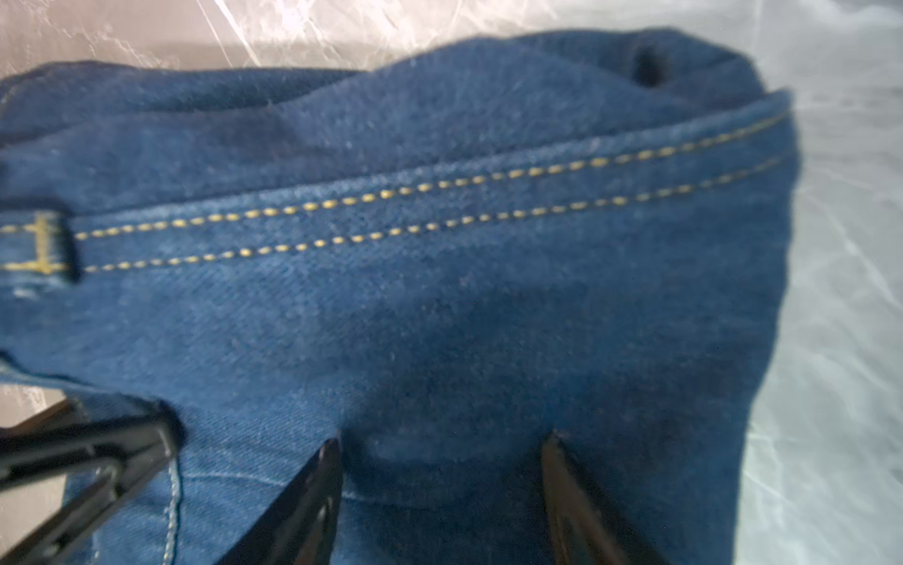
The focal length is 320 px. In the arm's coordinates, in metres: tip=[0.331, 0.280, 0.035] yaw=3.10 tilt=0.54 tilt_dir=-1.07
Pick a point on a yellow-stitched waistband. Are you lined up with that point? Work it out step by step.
Yellow-stitched waistband: pixel (439, 215)
Where the gripper would land: (437, 454)
Error right in the picture ≈ 0.005 m
Error up in the picture ≈ 0.063 m
Picture right, in the arm's axes = (cos(yaw), sin(yaw)) = (cos(3.10), sin(3.10)) = (-0.999, 0.042)
Picture up, in the arm's axes = (-sin(yaw), cos(yaw)) = (-0.042, -0.999)
Move = error right × picture right + error up × picture up = 0.005 × (-0.999, 0.042) + 0.063 × (-0.042, -0.999) = (-0.008, -0.063) m
Target = tip + move = (0.331, 0.280) + (-0.008, -0.063) = (0.323, 0.217) m
Length of the move = √((-0.008)² + (-0.063)²) = 0.064 m
Lined up (within 0.02 m)? 0.064 ≥ 0.02, so no
